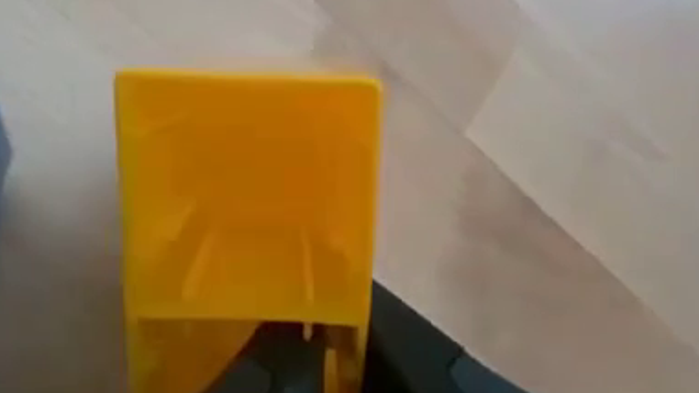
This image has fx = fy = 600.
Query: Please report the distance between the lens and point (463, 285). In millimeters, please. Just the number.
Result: 166
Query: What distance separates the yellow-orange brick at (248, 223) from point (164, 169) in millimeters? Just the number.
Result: 14
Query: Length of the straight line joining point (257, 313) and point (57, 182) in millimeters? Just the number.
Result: 70
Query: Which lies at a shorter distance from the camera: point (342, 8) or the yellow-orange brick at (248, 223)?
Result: yellow-orange brick at (248, 223)
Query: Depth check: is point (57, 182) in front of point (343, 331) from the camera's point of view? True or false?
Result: False
